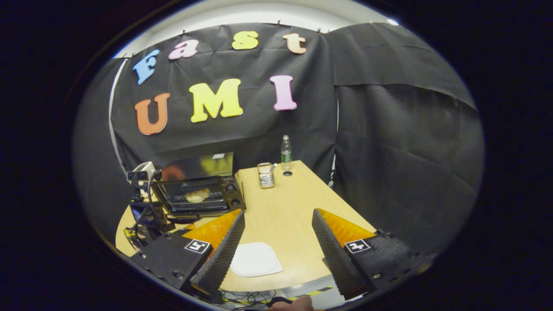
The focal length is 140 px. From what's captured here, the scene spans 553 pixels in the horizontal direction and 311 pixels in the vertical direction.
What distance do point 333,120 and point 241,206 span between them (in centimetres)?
98.6

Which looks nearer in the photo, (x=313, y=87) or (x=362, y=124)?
(x=362, y=124)

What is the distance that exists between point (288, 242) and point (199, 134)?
2.834 feet

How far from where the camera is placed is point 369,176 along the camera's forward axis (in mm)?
786

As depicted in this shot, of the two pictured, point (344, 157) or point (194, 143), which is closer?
point (194, 143)

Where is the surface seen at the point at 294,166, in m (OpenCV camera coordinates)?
(0.117, 0.054, 0.858)

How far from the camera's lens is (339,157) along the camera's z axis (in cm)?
107.6

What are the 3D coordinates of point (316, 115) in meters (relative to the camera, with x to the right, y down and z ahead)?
(0.318, -0.381, 1.002)

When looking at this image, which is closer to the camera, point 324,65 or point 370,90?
point 370,90

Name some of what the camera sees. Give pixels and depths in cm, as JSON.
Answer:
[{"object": "white plate", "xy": [255, 258], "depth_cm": 28.3}, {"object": "bread", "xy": [196, 195], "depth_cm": 45.0}, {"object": "bottle", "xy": [285, 150], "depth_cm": 80.8}, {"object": "metal holder", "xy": [266, 175], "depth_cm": 69.1}]

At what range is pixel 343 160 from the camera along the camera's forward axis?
3.398 ft

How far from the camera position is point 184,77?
63.7cm

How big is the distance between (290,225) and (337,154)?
88.3 centimetres

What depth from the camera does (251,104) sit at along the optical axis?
0.862 meters

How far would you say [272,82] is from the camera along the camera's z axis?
0.840 meters

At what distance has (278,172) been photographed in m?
0.785

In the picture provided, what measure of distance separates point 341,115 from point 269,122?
578 millimetres

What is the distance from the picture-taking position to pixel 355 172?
92.0 centimetres
